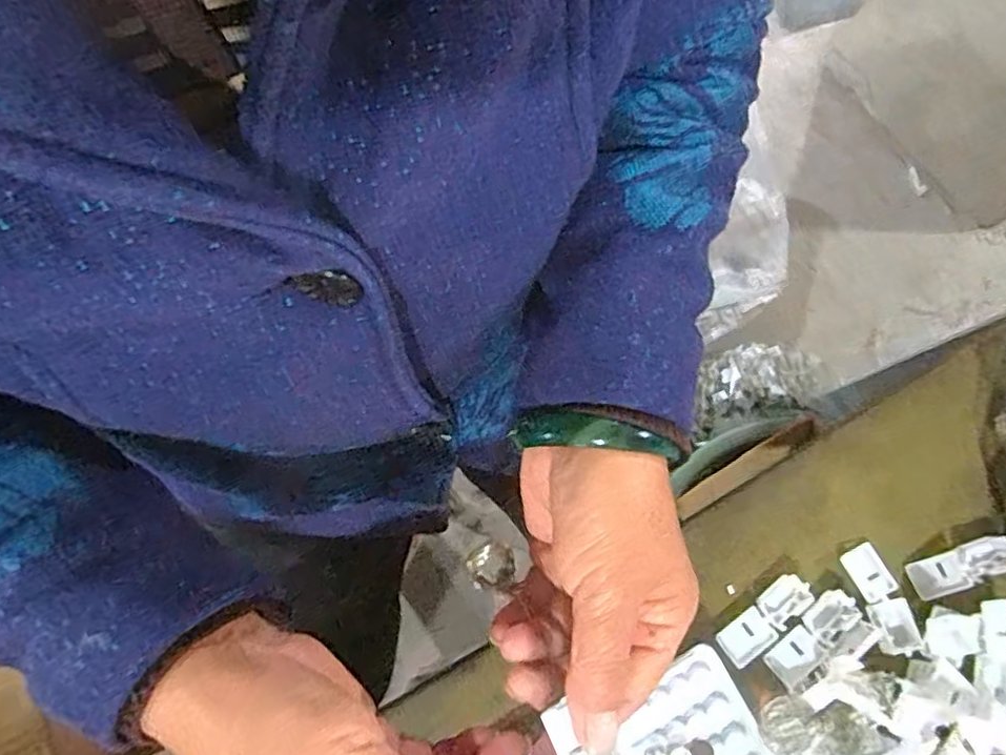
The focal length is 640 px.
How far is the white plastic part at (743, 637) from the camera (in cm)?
33.3
